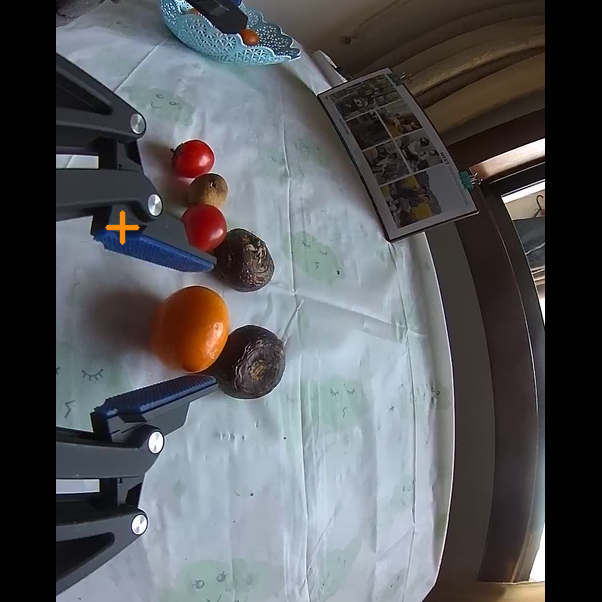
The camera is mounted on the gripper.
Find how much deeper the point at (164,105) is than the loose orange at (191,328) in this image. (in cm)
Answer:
5.8 centimeters
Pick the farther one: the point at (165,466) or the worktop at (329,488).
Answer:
the worktop at (329,488)
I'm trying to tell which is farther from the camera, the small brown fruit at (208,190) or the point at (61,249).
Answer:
the small brown fruit at (208,190)
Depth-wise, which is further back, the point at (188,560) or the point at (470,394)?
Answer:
the point at (470,394)
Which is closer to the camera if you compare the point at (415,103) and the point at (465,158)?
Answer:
the point at (415,103)
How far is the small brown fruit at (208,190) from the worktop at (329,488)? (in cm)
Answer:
22.0 centimeters
